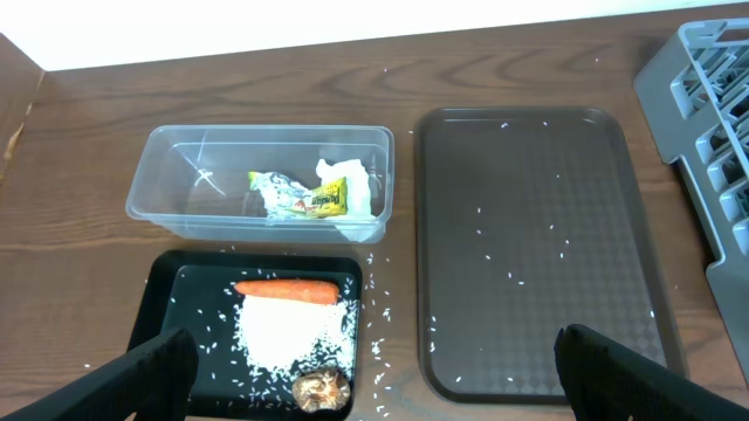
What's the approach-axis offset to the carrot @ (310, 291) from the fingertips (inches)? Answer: about 12.0 inches
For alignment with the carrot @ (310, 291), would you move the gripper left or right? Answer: left
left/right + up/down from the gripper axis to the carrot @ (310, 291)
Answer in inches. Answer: 3.2 inches to the left, 8.8 inches down
